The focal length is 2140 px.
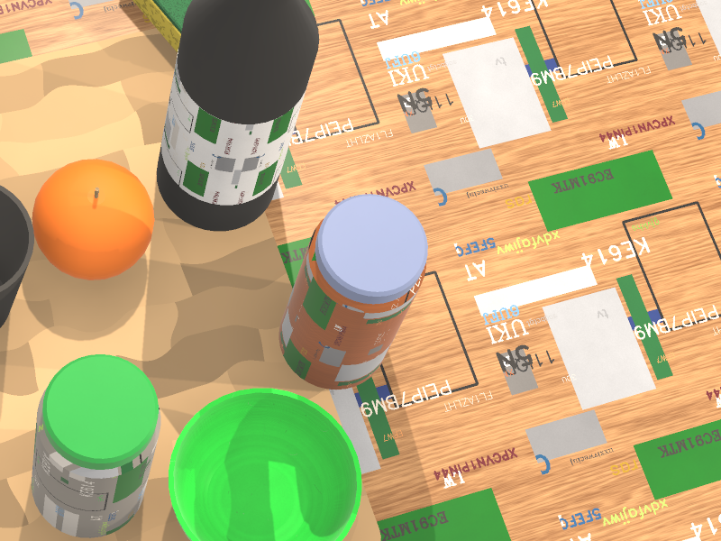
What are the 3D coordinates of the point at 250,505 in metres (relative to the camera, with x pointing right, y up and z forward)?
(-0.065, -0.139, 1.270)

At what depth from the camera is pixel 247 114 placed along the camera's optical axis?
119.2cm

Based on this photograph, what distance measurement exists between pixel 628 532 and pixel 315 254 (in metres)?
0.28

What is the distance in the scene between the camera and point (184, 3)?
1360mm

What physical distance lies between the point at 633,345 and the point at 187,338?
0.927 ft

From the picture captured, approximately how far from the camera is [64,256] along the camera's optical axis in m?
1.27

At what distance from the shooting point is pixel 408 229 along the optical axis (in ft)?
3.90

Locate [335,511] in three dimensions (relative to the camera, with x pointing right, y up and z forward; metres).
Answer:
(-0.015, -0.142, 1.260)

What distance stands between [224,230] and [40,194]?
4.90 inches

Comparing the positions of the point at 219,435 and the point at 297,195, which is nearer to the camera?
the point at 219,435

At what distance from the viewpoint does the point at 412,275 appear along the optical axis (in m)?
1.18

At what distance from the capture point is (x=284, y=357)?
4.287ft

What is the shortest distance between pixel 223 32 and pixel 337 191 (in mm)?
237

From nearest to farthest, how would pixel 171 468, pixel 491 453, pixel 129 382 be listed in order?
1. pixel 129 382
2. pixel 171 468
3. pixel 491 453

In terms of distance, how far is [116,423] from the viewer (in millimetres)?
1130

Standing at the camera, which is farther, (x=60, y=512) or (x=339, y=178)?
(x=339, y=178)

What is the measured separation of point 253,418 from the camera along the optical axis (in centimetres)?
127.5
